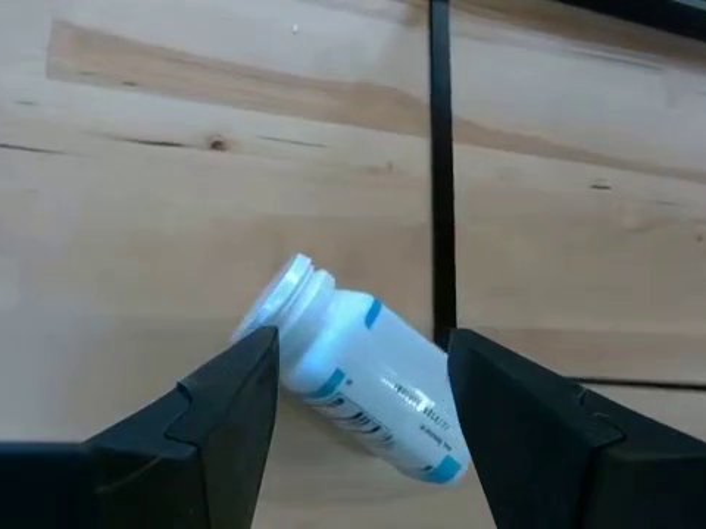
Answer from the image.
> How far into the scene is the spot at (344, 398), counting from the camera?
143 millimetres.
> Work out how far the spot at (414, 131) is from the camera's viewpoint.
226 millimetres.
> Quick one: depth of the spot at (386, 25)?
231 millimetres.
> Could you estimate how far the spot at (506, 34) is from the camera?
256 millimetres.
> distance from camera to the spot at (134, 166)?
179 millimetres.
